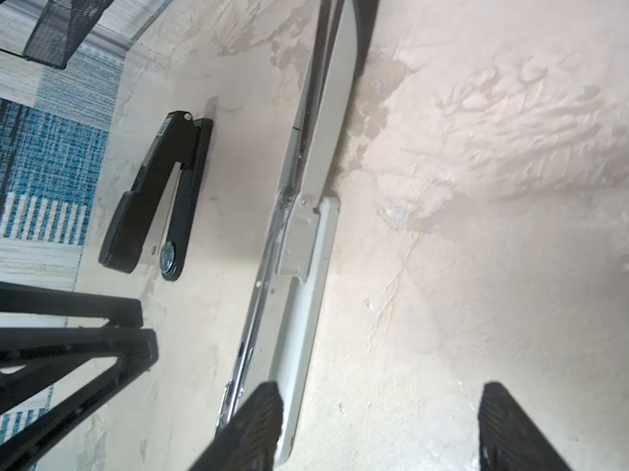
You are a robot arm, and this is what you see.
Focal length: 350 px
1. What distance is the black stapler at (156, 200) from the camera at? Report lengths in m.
0.356
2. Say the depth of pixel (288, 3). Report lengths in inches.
11.7
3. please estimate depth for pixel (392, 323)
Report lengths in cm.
17.6
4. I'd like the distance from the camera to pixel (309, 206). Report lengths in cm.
21.7
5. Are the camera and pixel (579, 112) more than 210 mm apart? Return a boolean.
False
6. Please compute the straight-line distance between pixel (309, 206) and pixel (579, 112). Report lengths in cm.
14.6
